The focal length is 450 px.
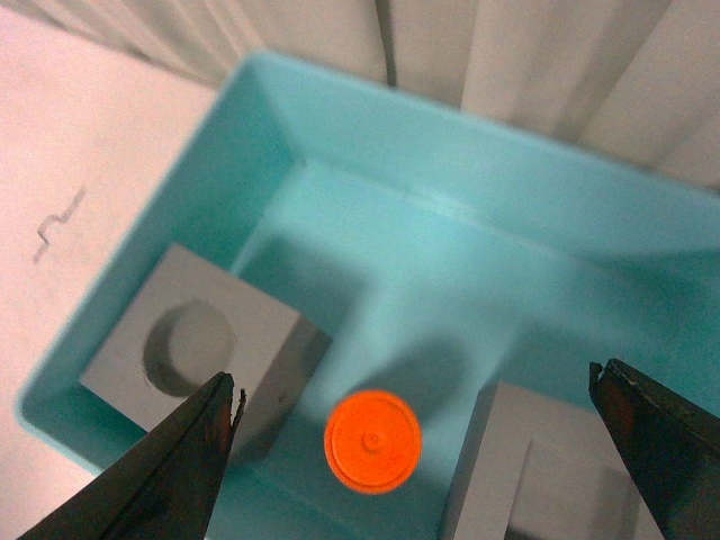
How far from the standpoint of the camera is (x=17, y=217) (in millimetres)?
381

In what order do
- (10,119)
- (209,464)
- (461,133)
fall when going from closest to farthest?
(209,464)
(461,133)
(10,119)

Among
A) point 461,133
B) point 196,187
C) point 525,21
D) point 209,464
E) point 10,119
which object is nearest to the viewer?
point 209,464

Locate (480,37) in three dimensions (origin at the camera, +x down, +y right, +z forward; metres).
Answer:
(-0.096, 0.049, 0.180)

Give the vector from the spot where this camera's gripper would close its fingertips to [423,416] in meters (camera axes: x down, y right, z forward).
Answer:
(0.068, 0.032, 0.185)

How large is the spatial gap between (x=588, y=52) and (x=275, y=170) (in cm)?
21.9

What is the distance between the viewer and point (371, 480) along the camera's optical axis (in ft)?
0.658

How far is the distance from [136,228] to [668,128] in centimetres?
26.0

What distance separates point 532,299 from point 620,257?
0.059 metres

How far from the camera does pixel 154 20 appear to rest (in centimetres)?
32.8

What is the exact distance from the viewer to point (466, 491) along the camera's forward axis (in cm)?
20.1

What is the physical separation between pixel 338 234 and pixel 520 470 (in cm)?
20.1

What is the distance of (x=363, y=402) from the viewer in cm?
21.3

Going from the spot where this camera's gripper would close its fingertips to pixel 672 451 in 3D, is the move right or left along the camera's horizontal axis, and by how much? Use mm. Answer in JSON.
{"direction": "right", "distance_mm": 47}

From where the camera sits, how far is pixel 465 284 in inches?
12.23

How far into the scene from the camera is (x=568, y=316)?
29.4 centimetres

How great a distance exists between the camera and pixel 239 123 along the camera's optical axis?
28.0 cm

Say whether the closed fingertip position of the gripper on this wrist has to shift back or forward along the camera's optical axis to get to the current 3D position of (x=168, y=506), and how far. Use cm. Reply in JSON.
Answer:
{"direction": "back", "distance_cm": 2.8}

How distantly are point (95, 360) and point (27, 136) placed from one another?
0.297 meters

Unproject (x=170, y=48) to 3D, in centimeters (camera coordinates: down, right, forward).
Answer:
(-18.6, -15.6, 36.4)

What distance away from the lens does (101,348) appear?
239 millimetres

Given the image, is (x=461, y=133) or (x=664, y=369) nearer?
(x=461, y=133)

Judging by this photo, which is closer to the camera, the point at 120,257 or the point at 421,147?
the point at 120,257

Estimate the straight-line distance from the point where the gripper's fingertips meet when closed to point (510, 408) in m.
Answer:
0.128

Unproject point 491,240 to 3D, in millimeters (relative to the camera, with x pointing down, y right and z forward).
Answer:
(-25, 92, 318)

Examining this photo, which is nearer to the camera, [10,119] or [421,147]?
[421,147]

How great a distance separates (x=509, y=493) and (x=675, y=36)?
0.619 ft
